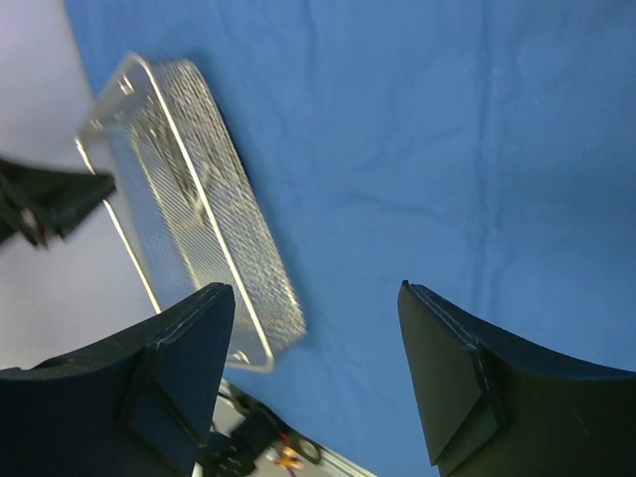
| 3D distance between pixel (551, 25) and pixel (574, 397) | 227 millimetres |
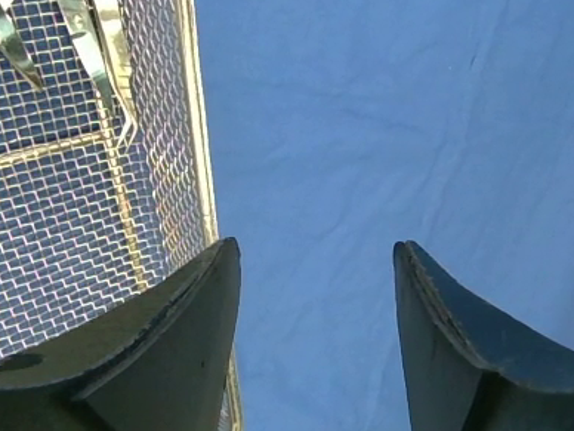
| 3D distance between pixel (9, 76) and pixel (222, 296) | 170 millimetres |
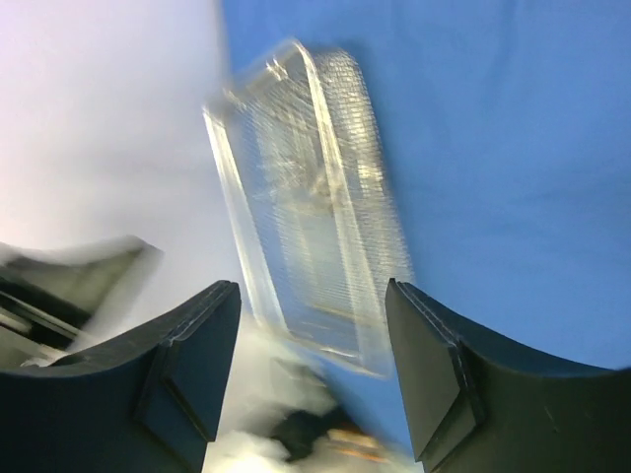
| 3D distance between pixel (89, 305) and pixel (449, 394) | 305 millimetres |
